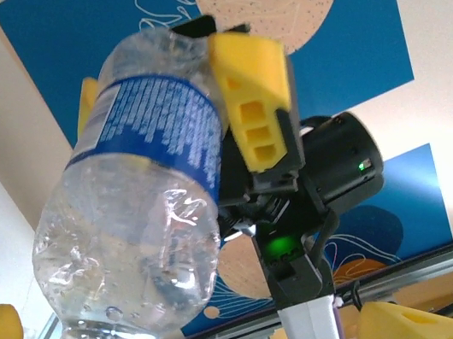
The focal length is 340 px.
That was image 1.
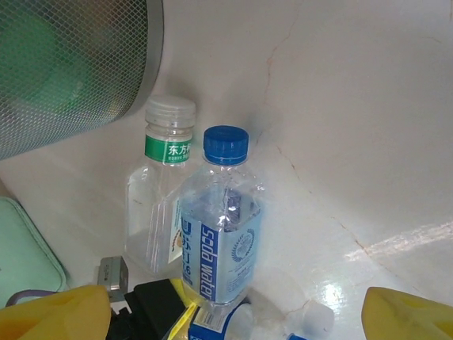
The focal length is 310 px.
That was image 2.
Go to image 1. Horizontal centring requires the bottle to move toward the right.
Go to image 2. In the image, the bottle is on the left.
